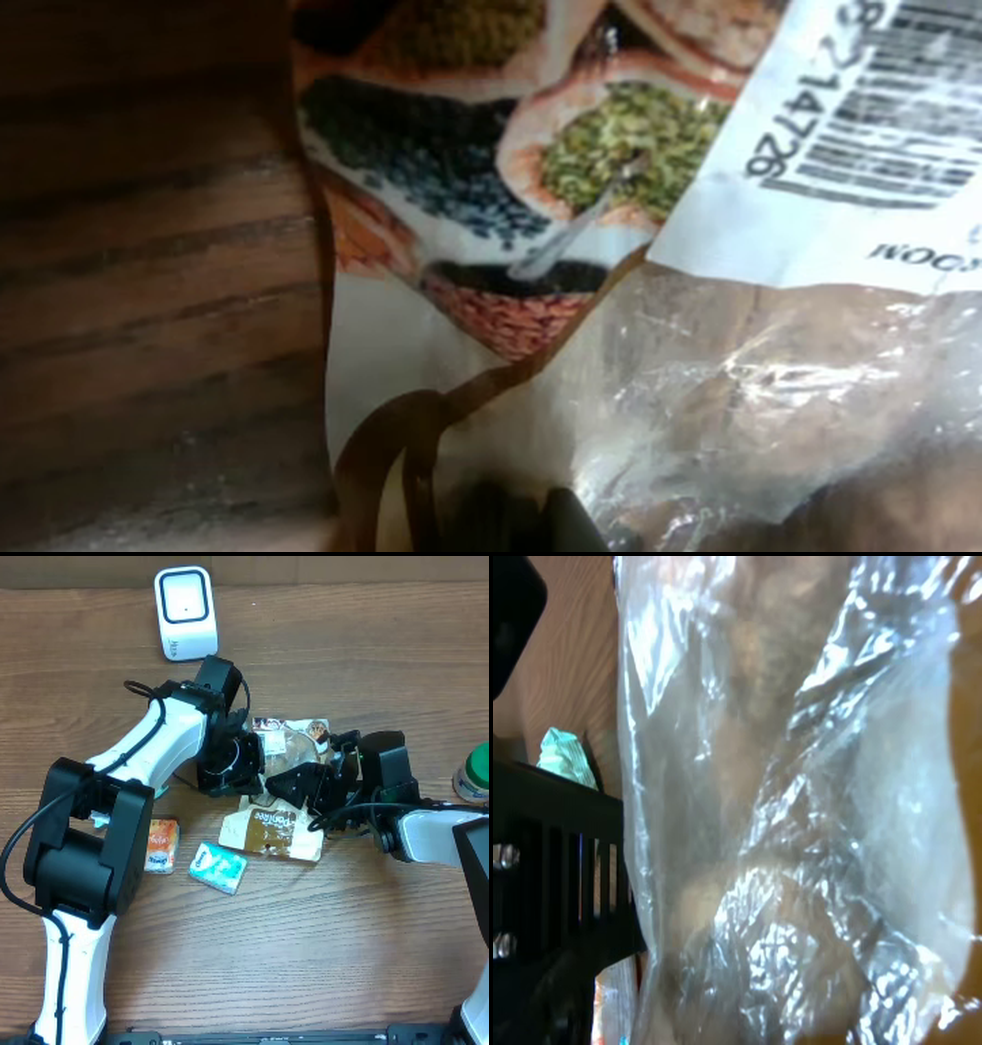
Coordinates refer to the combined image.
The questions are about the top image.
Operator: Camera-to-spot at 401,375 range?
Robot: 75 mm
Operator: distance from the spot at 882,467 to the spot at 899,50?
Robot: 79 mm
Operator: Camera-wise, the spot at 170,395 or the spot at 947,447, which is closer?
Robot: The spot at 170,395
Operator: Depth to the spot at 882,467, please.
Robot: 109 mm
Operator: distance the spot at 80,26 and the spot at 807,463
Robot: 104 mm
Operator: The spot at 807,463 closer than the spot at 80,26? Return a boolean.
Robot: False
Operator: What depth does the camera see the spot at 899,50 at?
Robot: 54 mm
